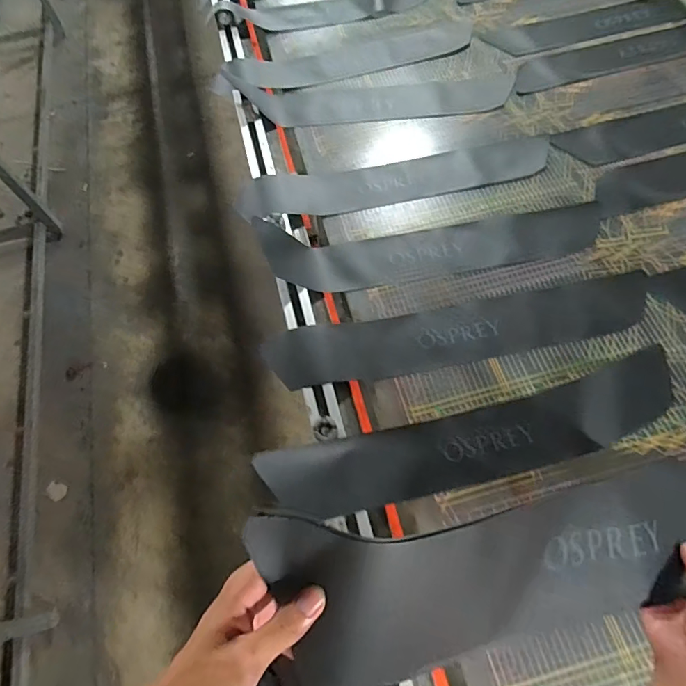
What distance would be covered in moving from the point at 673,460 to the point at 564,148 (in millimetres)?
678

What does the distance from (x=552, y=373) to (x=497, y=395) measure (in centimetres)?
10.0

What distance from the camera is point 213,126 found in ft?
6.936

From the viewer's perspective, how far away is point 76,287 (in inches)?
68.35

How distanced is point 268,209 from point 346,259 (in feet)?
0.722

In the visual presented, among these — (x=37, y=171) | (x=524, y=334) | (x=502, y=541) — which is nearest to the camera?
(x=502, y=541)

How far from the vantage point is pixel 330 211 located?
929 millimetres

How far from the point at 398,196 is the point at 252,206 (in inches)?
12.20

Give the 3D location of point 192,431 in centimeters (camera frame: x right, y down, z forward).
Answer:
(-51.5, 30.1, 150.8)

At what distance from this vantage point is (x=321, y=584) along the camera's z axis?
0.981 ft

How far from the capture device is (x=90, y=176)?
2024 mm

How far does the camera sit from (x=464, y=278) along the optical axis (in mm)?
831

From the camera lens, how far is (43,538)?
1268 millimetres

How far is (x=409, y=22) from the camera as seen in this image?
4.009 feet

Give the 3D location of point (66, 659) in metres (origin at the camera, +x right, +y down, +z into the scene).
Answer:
(-0.748, 0.855, 1.191)

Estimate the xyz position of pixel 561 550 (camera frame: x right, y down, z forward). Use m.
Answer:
(0.206, 0.196, 0.416)

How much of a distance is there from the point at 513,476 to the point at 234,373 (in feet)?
3.713

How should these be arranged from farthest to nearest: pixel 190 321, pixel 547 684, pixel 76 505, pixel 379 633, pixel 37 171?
pixel 37 171 > pixel 190 321 > pixel 76 505 > pixel 547 684 > pixel 379 633

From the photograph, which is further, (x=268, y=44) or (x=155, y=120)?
(x=155, y=120)

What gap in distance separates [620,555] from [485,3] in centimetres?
139.9

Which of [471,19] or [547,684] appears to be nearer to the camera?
[547,684]

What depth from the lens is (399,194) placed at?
3.063ft
